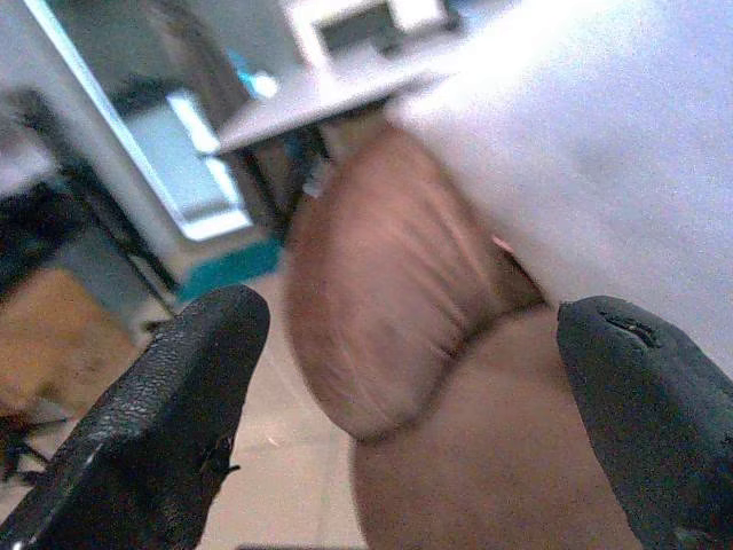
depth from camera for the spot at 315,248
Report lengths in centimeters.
60.8
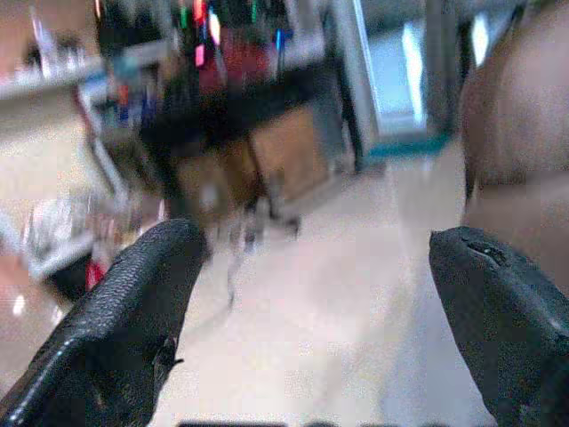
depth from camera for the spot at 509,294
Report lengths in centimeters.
6.7
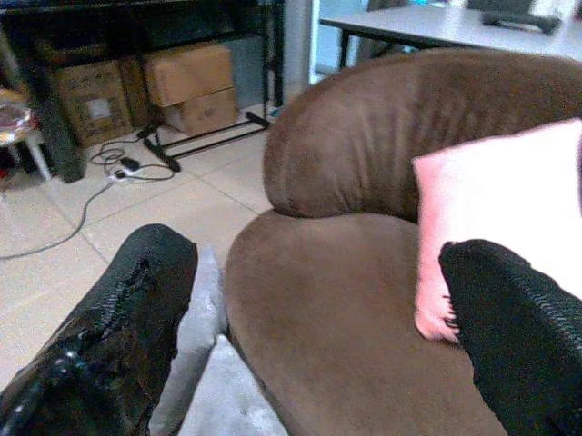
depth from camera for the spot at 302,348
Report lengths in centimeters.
56.3
